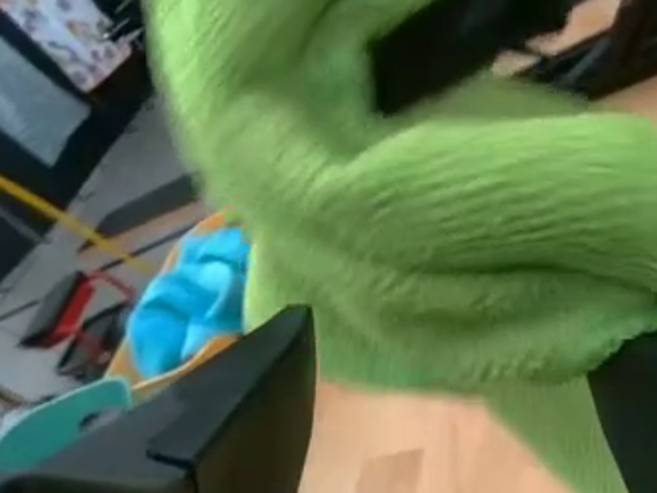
closer to camera: point (20, 115) or point (458, 215)?
A. point (458, 215)
B. point (20, 115)
A
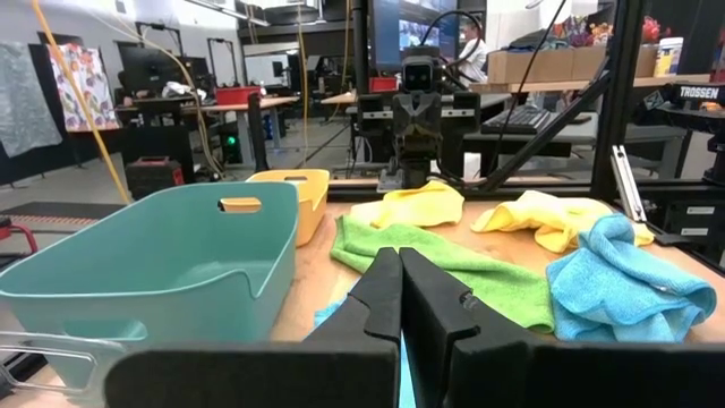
closer to camera: point (438, 151) or point (105, 309)?
A. point (105, 309)
B. point (438, 151)
A
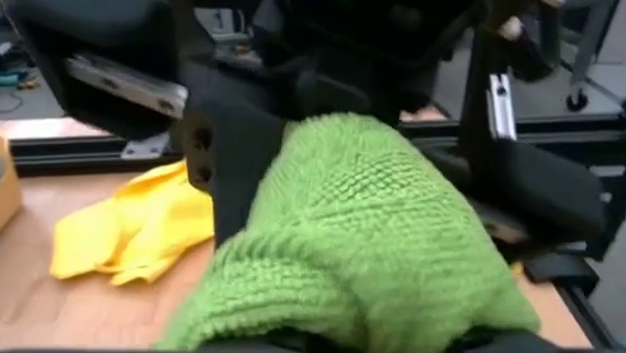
closer to camera: point (5, 330) or point (139, 8)?
A. point (5, 330)
B. point (139, 8)
B
